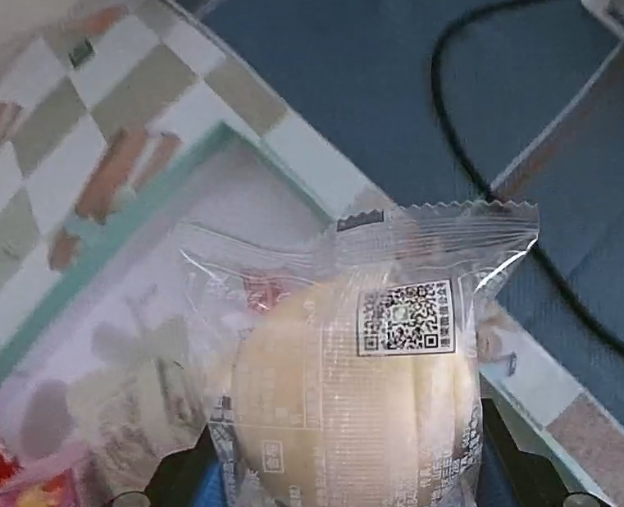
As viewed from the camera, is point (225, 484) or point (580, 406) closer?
point (225, 484)

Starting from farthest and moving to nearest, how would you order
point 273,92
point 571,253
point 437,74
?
point 273,92 → point 437,74 → point 571,253

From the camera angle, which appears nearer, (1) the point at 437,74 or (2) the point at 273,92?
(1) the point at 437,74

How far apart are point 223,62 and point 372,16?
0.088 meters

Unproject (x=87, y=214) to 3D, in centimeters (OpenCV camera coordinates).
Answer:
(-12.9, -2.3, 26.9)

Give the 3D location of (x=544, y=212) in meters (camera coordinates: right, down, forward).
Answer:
(0.094, -0.017, 0.190)

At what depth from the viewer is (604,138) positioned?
0.628 feet

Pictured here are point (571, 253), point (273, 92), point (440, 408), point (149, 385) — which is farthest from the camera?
point (273, 92)

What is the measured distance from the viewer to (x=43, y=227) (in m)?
0.280

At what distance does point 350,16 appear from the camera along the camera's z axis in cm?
25.9

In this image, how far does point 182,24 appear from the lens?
0.300 metres

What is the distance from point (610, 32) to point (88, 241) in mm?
300

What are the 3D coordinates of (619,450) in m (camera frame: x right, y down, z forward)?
(0.112, 0.072, 0.149)

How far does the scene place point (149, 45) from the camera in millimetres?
305

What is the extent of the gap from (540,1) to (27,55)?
38.4 centimetres

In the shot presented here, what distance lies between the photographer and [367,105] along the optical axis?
23.4 cm

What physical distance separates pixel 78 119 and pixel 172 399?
0.778 ft

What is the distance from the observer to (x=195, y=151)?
22.0 cm

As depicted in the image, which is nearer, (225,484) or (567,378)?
(225,484)

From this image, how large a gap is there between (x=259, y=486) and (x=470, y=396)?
0.154 feet

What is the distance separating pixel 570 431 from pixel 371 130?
155mm

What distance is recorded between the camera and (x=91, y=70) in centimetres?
31.9

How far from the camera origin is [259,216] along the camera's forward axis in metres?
0.229
